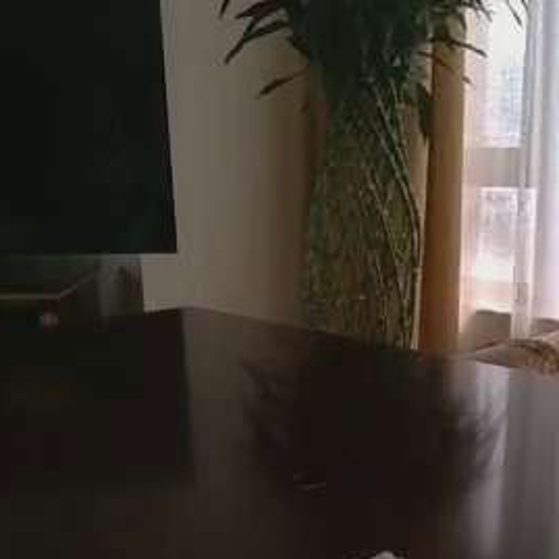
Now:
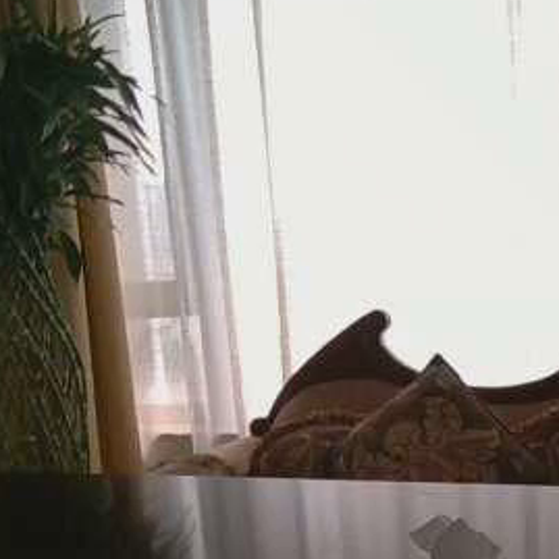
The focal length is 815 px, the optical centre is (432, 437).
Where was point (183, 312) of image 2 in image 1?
[523, 183]
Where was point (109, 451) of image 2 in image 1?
[428, 320]
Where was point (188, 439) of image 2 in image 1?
[506, 319]
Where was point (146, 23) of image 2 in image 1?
out of view
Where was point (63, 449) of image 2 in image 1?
[390, 313]
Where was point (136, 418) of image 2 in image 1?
[458, 290]
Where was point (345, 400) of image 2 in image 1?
out of view
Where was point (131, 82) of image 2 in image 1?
out of view
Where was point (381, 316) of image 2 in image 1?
out of view
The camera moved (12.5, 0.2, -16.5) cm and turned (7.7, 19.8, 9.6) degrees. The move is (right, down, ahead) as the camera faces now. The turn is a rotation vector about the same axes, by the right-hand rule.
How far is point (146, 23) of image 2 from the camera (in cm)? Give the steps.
Match in image 1: out of view, so can't triangulate
Depth by eye: about 257.9 cm
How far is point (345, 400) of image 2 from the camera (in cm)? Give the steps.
Match in image 1: out of view, so can't triangulate
Depth by eye: about 187.4 cm
